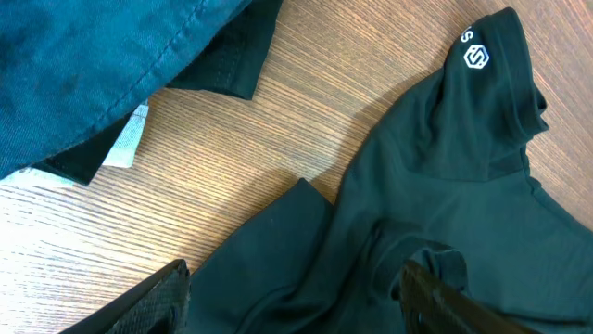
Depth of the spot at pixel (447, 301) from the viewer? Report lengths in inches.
approx. 2.7 in

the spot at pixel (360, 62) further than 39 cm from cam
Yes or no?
no

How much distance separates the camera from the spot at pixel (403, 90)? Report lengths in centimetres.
approx. 23.6 cm

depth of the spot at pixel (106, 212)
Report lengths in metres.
approx. 0.165 m

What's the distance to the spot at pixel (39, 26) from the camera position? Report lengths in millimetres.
approx. 83 mm

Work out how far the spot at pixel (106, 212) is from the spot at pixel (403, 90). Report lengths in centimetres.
approx. 21.9 cm

